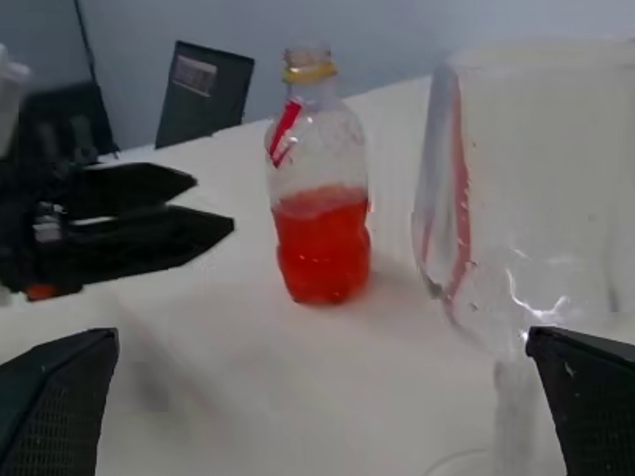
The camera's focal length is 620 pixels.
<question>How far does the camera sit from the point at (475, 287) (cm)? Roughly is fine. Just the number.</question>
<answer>17</answer>
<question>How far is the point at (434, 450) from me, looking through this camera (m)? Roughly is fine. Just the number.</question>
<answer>0.28</answer>
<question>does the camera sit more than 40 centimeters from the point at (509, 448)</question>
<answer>no</answer>
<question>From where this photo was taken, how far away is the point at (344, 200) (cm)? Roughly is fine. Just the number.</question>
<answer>37</answer>
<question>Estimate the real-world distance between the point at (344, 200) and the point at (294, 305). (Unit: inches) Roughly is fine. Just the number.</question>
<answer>3</answer>
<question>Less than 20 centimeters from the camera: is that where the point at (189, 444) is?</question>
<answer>no</answer>
